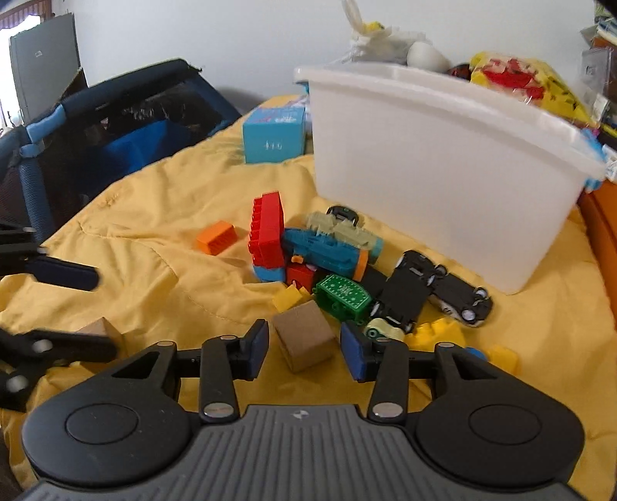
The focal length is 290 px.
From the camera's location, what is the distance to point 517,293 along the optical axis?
0.191 m

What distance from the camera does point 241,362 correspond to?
89 millimetres

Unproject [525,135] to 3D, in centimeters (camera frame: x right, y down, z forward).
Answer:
(12.6, -7.0, 11.7)

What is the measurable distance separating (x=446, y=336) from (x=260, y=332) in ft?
0.333

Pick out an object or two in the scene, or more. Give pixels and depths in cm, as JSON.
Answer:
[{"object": "tan wooden block", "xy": [304, 335], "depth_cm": 15.2}, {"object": "white bin", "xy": [436, 185], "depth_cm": 19.4}, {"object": "red brick", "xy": [267, 233], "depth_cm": 18.9}, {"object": "teal toy", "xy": [332, 249], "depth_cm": 19.0}]

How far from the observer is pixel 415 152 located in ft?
0.622

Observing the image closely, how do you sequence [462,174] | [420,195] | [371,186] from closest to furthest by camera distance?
1. [462,174]
2. [420,195]
3. [371,186]

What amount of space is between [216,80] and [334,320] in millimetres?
1022

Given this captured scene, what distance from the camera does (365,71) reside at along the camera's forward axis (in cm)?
27.6

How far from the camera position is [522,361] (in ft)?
0.474

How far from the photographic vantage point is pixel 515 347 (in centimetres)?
15.5

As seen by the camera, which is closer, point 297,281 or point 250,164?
point 297,281

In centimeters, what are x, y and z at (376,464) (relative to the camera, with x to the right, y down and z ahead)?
(1.3, 3.8, 4.2)

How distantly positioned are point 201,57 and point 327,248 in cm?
102.3

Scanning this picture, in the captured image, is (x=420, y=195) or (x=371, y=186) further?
(x=371, y=186)

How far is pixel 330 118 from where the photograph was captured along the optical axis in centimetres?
22.8

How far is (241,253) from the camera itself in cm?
23.3

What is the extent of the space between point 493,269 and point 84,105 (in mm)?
614
